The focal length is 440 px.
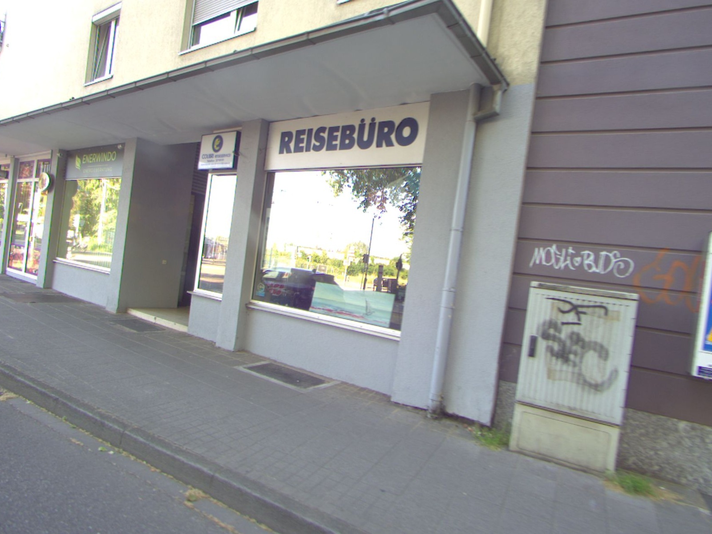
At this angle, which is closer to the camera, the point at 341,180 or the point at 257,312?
the point at 257,312

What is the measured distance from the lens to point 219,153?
6615mm

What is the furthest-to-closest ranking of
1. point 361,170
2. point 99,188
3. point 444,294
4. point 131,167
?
point 99,188
point 131,167
point 361,170
point 444,294

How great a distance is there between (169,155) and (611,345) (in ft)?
26.6

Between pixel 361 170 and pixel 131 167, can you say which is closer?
pixel 361 170

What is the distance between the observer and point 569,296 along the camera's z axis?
3.54 metres

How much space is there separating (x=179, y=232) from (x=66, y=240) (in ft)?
12.0

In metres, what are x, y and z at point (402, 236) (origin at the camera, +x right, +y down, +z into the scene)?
(1.10, -0.69, 10.52)

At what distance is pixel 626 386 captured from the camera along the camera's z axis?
11.0 ft

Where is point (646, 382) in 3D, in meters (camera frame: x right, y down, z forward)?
(2.33, 0.89, 3.54)

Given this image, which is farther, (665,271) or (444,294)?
(444,294)

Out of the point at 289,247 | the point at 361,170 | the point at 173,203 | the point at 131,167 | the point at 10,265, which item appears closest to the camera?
the point at 361,170

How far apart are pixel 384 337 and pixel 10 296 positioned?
8.07m

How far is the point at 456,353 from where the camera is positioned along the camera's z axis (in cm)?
423

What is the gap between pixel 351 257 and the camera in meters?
9.62

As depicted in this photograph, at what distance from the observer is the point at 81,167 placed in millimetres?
9617

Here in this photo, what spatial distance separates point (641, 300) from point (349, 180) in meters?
4.42

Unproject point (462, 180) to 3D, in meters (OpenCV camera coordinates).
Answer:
(1.02, -0.79, 4.24)

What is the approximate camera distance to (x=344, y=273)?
966 centimetres

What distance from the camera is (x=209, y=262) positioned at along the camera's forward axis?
6886 millimetres

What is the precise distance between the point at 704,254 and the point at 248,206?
5012 millimetres

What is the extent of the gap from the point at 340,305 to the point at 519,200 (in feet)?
8.12

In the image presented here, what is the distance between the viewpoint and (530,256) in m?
4.01
